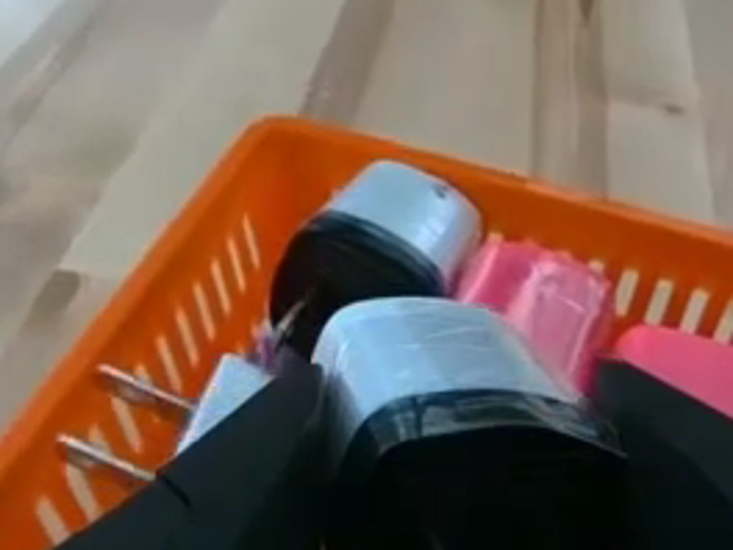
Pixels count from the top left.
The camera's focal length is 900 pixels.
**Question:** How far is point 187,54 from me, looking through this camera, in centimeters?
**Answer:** I'd estimate 31 cm.

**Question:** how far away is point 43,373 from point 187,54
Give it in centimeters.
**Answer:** 14 cm or so.

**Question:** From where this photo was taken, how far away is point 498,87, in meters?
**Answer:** The camera is 0.30 m from point 498,87.

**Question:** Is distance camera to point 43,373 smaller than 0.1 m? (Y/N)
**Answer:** N

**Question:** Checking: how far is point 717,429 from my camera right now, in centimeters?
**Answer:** The camera is 8 cm from point 717,429.

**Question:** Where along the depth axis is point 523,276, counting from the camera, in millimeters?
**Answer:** I'd estimate 156 mm.

